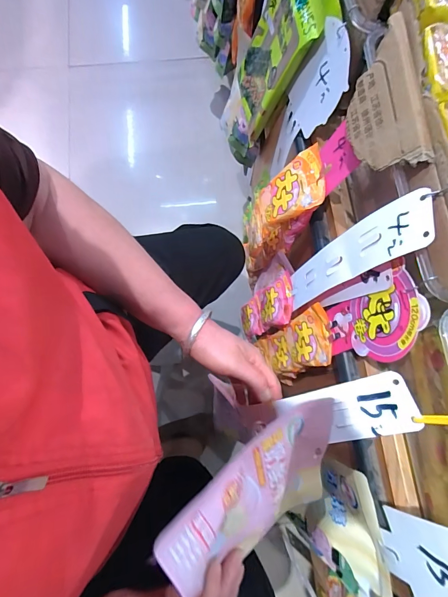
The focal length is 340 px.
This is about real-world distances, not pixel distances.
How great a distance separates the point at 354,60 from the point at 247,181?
725 mm

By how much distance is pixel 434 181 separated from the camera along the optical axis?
0.940ft

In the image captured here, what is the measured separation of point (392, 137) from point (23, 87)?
1.34 metres

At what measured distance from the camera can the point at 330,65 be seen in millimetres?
408

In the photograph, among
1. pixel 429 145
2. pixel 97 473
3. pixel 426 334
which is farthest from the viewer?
pixel 426 334

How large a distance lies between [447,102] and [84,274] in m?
0.37

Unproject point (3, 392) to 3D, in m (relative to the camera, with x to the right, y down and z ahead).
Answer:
(-0.096, 0.041, 0.147)

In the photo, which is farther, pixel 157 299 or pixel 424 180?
pixel 157 299

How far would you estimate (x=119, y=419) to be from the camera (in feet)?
0.70

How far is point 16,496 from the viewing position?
0.16 meters

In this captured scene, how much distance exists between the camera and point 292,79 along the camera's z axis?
18.26 inches

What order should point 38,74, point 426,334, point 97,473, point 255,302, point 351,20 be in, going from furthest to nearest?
point 38,74, point 255,302, point 351,20, point 426,334, point 97,473

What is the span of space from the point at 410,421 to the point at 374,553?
195 millimetres

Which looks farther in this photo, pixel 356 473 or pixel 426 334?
pixel 356 473

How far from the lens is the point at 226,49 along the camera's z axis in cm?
85.1

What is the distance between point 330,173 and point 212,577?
422mm

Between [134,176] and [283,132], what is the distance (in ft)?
2.44

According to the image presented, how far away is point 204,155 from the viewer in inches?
45.24

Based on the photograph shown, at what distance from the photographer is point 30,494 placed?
0.17 metres

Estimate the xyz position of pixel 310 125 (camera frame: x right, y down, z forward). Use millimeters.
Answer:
(117, -233, 453)

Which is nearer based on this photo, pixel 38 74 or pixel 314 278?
pixel 314 278

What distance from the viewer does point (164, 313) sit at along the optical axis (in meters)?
0.38

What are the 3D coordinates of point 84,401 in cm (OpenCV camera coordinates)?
(-8.6, 6.4, 20.9)
